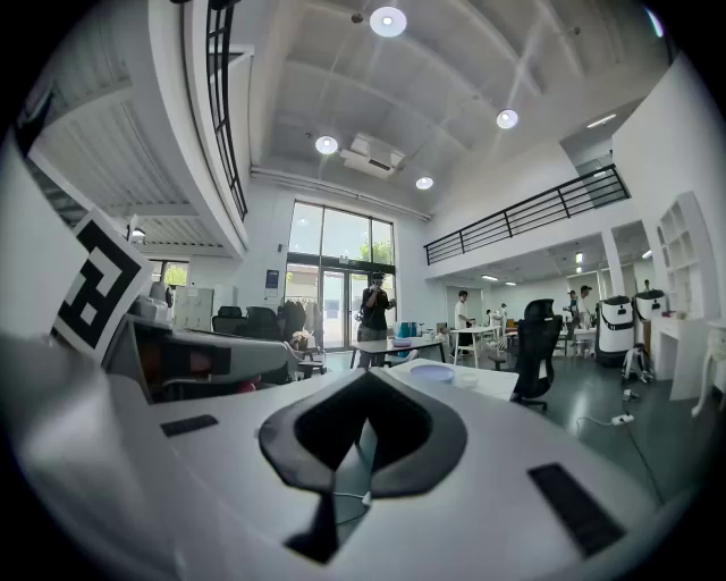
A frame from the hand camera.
blue plate (x, y) ... (x=432, y=371)
